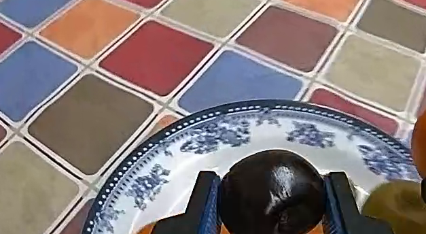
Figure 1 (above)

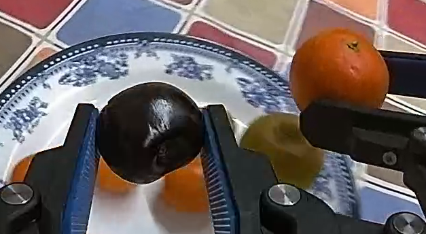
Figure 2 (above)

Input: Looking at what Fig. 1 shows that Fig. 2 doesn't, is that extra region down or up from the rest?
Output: Up.
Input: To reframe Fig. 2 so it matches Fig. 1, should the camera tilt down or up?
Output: Up.
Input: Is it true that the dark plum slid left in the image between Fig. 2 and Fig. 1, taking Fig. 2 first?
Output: No.
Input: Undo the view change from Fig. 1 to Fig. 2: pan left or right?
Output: Left.
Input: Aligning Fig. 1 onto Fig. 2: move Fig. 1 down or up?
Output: Up.
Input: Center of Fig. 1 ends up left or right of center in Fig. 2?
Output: Left.
